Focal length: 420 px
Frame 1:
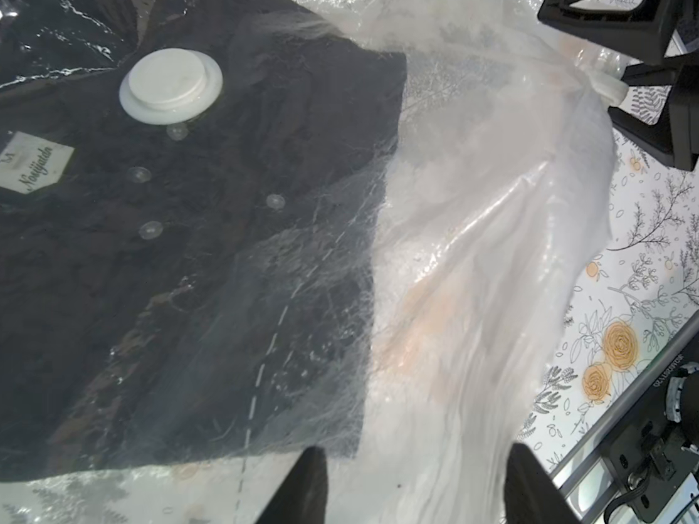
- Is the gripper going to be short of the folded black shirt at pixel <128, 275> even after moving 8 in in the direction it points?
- No
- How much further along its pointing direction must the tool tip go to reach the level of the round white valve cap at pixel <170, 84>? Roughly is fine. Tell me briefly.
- Roughly 8 in ahead of the tips.
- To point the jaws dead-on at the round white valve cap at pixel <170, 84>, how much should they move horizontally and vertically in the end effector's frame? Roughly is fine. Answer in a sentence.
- You'd go 6 in to the left and 2 in up.
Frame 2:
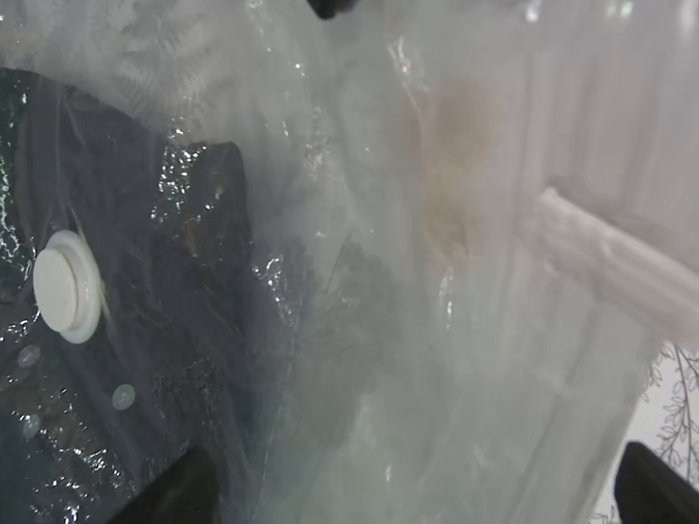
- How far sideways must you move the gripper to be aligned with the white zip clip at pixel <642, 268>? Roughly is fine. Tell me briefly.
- Estimate: 3 in to the right.
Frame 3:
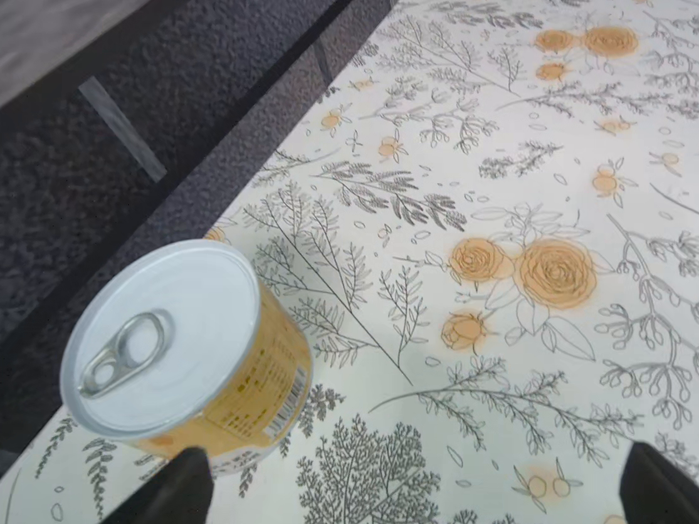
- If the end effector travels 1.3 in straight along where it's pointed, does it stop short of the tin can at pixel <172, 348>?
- Yes
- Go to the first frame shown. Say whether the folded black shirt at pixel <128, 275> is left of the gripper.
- Yes
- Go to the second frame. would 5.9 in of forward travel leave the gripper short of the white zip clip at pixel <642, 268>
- No
